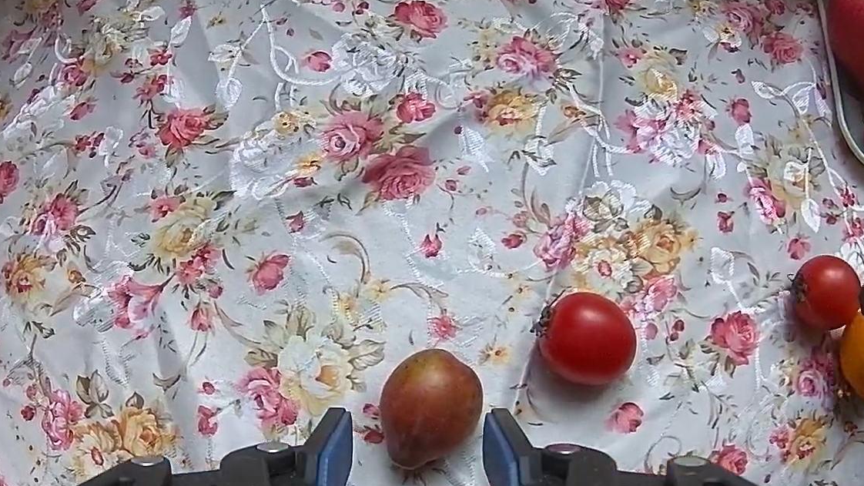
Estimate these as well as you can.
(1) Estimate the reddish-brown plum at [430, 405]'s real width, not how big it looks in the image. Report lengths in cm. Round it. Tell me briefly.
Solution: About 4 cm, judging by the image.
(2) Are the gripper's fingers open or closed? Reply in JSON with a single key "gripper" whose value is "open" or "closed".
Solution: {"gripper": "open"}
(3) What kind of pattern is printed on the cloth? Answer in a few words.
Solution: Pink and yellow flowers
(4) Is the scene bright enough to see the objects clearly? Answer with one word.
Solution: Yes
